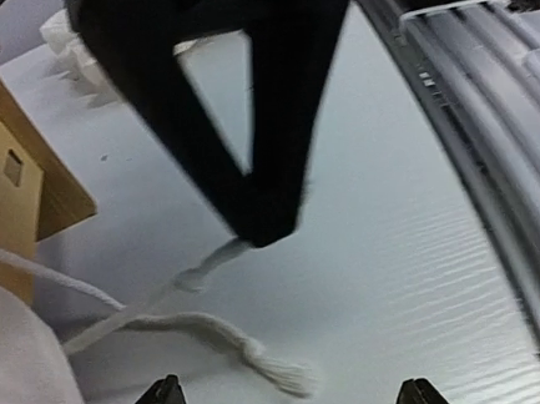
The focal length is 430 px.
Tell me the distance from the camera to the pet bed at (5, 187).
about 7.6 in
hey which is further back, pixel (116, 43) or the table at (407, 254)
the table at (407, 254)
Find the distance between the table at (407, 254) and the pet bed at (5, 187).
about 8.1 in
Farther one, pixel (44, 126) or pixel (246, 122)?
pixel (44, 126)
